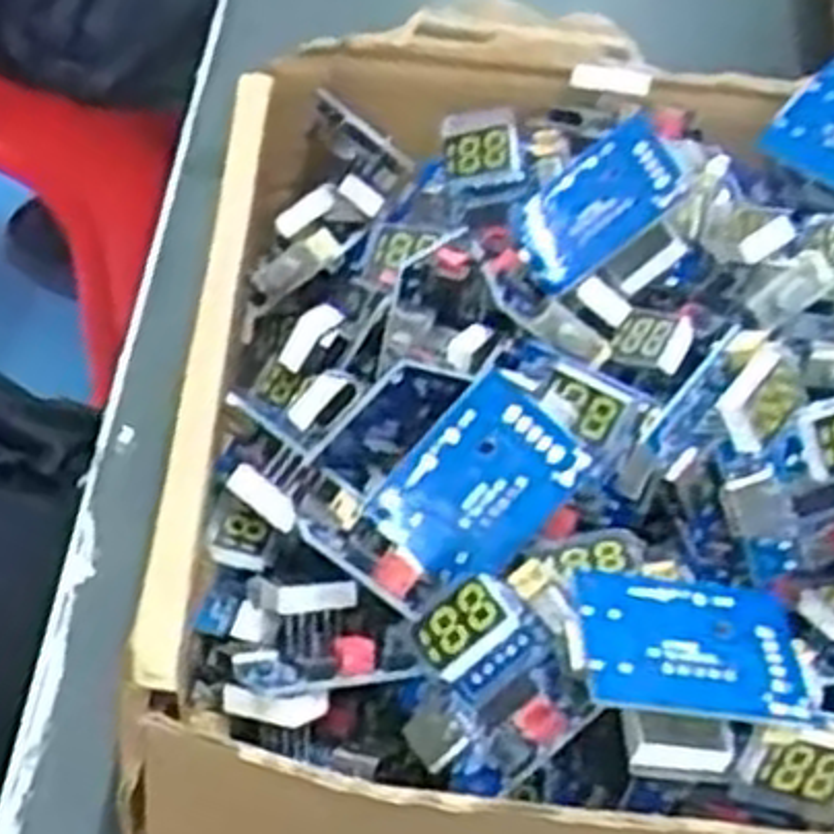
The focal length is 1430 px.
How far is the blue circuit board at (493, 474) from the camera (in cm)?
20.5
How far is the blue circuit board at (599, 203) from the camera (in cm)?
23.5
